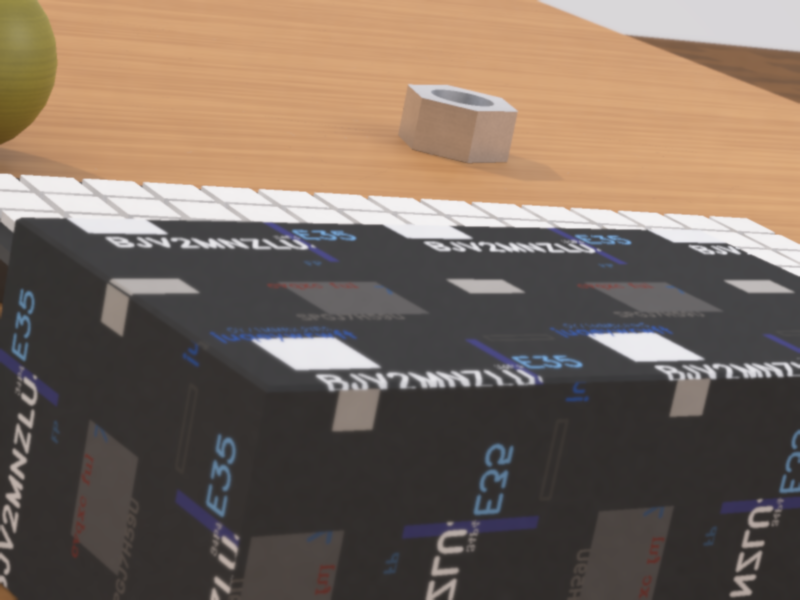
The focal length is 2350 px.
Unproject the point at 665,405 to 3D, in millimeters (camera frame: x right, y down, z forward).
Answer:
(47, 19, 414)

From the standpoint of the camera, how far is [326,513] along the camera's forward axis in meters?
0.38

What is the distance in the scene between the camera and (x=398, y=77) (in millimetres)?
1034

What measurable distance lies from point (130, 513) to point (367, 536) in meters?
0.04

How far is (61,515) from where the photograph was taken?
417 mm

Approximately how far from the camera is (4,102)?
2.379 ft

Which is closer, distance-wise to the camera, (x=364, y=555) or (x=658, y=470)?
(x=364, y=555)

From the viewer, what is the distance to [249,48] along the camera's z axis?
103.2 centimetres

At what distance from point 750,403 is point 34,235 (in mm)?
133

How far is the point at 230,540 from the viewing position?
0.37 metres

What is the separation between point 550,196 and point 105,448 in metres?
0.47

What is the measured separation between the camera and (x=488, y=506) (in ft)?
1.30

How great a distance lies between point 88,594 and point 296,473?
0.06 m

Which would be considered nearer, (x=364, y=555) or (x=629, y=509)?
(x=364, y=555)

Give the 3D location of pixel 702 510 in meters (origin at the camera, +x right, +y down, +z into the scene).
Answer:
(0.055, 0.038, 0.429)

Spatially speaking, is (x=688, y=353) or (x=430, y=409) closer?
(x=430, y=409)

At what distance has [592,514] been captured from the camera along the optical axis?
413 mm

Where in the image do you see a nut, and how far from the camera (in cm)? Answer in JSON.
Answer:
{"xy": [457, 124], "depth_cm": 88.3}
